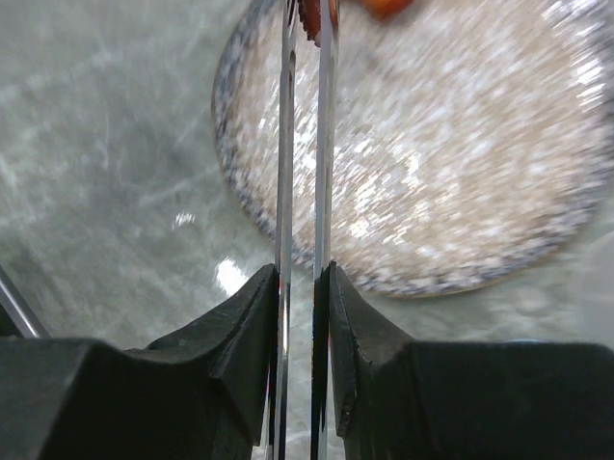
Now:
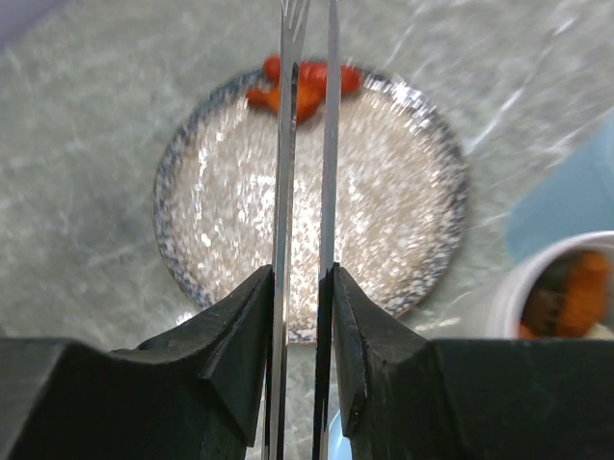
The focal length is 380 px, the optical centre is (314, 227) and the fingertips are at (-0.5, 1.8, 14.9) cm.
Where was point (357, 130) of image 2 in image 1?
[471, 19]
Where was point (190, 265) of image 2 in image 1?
[267, 202]
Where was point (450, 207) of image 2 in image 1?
[606, 121]
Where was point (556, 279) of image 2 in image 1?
out of view
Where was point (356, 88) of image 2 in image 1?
out of view
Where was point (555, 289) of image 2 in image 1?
out of view
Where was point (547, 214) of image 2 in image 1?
out of view
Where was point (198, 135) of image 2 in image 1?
[260, 36]
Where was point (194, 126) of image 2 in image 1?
[253, 25]
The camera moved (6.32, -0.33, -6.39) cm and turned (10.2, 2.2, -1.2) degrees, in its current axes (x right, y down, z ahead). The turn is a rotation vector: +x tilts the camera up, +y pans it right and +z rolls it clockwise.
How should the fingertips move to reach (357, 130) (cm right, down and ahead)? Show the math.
In image 1: (471, 19)
Lens distortion: small
With the camera's turn undone = (471, 19) rotated by (-10.2, -2.2, 1.2) degrees = (447, 105)
Shift in x = 447 - 357 = 90 px
Pixels from centre = 447 - 314 = 133 px
Depth = (focal length * move right - pixels from centre * move ahead) / shift = (380 * 6.32 - 133 * (-6.39)) / 90 = (2401.6 - (-849.87)) / 90 = 3251.47 / 90 = 36.1 cm
Right of the camera = (x - centre x) * depth / focal length = (357 - 314) * 36.1 / 380 = 4.1 cm
Down from the camera = (y - centre y) * depth / focal length = (130 - 227) * 36.1 / 380 = -9.2 cm
From the fingertips = (right, down, depth) - fingertips = (4.1, -9.2, 36.1) - (-0.5, 1.8, 14.9) = (4.6, -11.0, 21.2) cm
Is that point where the fingertips would close? no
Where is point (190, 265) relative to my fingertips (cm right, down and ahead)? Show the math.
In image 1: (267, 202)
Lens distortion: small
With the camera's turn undone = (267, 202) rotated by (-10.2, -2.2, 1.2) degrees = (252, 269)
Shift in x = 252 - 190 = 62 px
Pixels from centre = 252 - 314 = -62 px
Depth = (focal length * move right - pixels from centre * move ahead) / shift = (380 * 6.32 - (-62) * (-6.39)) / 62 = (2401.6 - 396.18) / 62 = 2005.42 / 62 = 32.3 cm
Right of the camera = (x - centre x) * depth / focal length = (190 - 314) * 32.3 / 380 = -10.5 cm
Down from the camera = (y - centre y) * depth / focal length = (265 - 227) * 32.3 / 380 = 3.2 cm
From the fingertips = (right, down, depth) - fingertips = (-10.5, 3.2, 32.3) - (-0.5, 1.8, 14.9) = (-10.0, 1.4, 17.4) cm
Is that point where the fingertips would close? no
